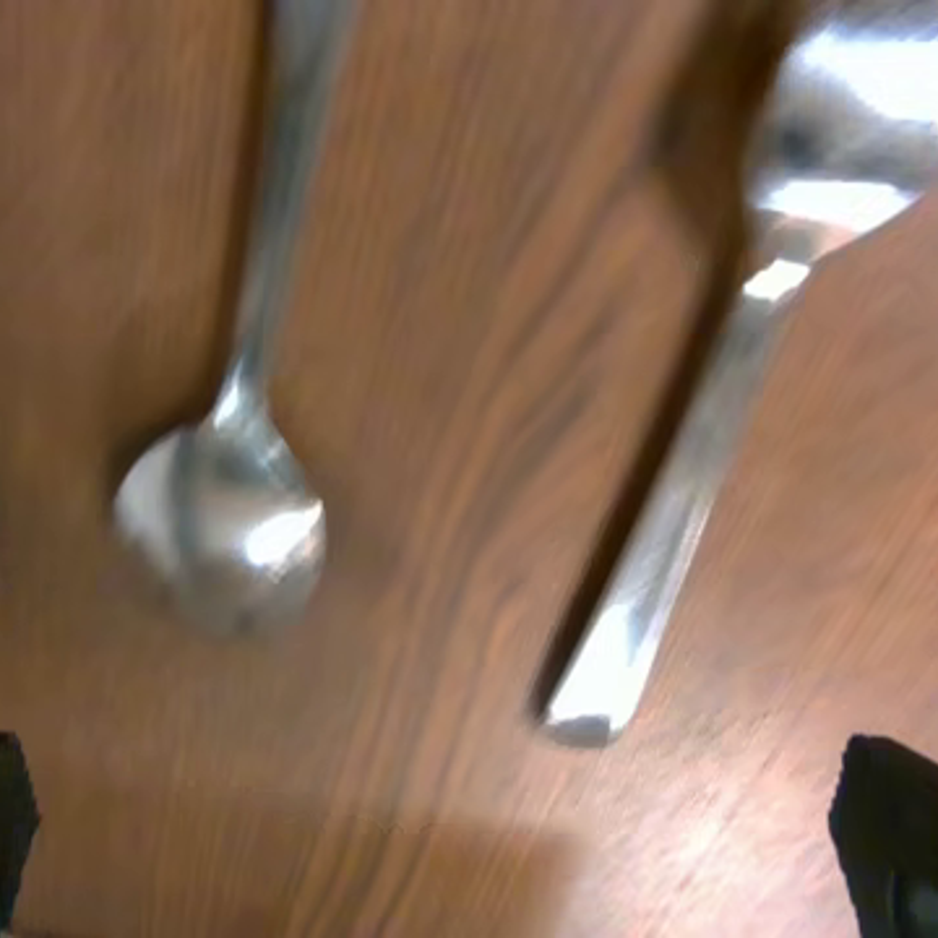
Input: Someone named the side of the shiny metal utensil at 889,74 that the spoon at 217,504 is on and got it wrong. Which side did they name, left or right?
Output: right
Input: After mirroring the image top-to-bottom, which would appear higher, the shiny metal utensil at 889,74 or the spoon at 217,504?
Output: the spoon
